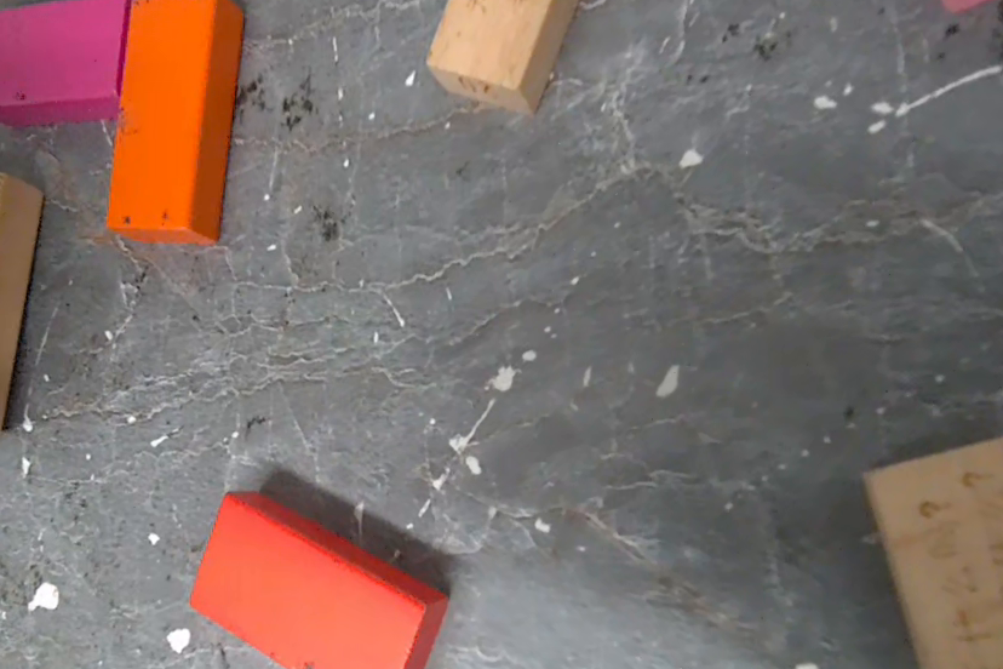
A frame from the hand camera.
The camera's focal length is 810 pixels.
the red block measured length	6.2 cm
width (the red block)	3.2 cm
